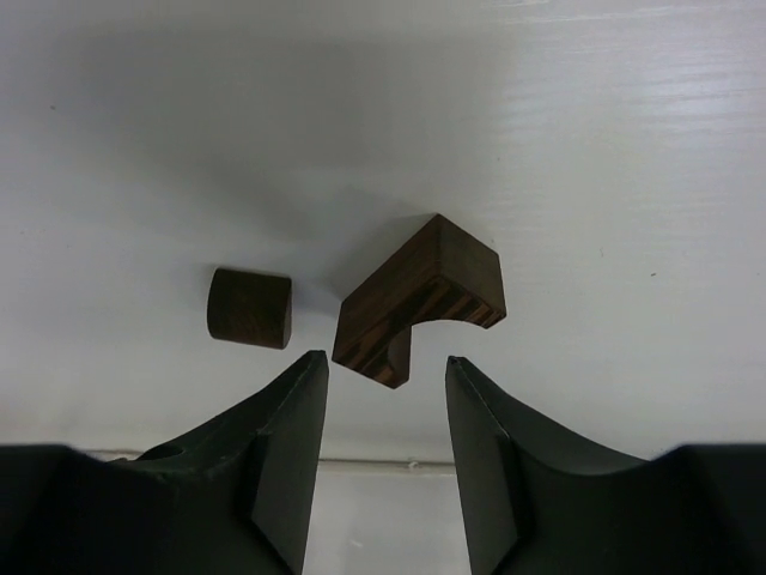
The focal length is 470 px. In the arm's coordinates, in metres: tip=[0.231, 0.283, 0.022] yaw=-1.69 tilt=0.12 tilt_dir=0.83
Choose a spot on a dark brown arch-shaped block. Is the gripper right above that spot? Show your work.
Dark brown arch-shaped block: pixel (443, 276)
Where the gripper would land: (386, 330)
Error right in the picture: about 0.017 m
Error up in the picture: about 0.026 m
Picture right, in the arm's axes = (cos(yaw), sin(yaw)) = (cos(-1.69), sin(-1.69)) = (-0.119, -0.993)
Picture up, in the arm's axes = (-sin(yaw), cos(yaw)) = (0.993, -0.119)
Move = error right * picture right + error up * picture up = 0.017 * (-0.119, -0.993) + 0.026 * (0.993, -0.119) = (0.024, -0.020) m
Target = tip + move = (0.231, 0.283) + (0.024, -0.020) = (0.255, 0.263) m
Length of the move = sqrt(0.024^2 + (-0.020)^2) = 0.031 m
Lined up (within 0.02 m)? 0.031 >= 0.02, so no
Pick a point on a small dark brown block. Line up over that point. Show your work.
Small dark brown block: pixel (248, 304)
Where the gripper would land: (386, 330)
Error right in the picture: about -0.054 m
Error up in the picture: about -0.010 m (measured in the arm's xy plane; from this camera angle, the point appears above the landing spot)
Picture right, in the arm's axes = (cos(yaw), sin(yaw)) = (cos(-1.69), sin(-1.69)) = (-0.119, -0.993)
Picture up, in the arm's axes = (-sin(yaw), cos(yaw)) = (0.993, -0.119)
Move = error right * picture right + error up * picture up = -0.054 * (-0.119, -0.993) + (-0.010) * (0.993, -0.119) = (-0.004, 0.055) m
Target = tip + move = (0.231, 0.283) + (-0.004, 0.055) = (0.227, 0.338) m
Length of the move = sqrt((-0.004)^2 + 0.055^2) = 0.055 m
Lined up already (within 0.02 m)? 0.055 >= 0.02, so no
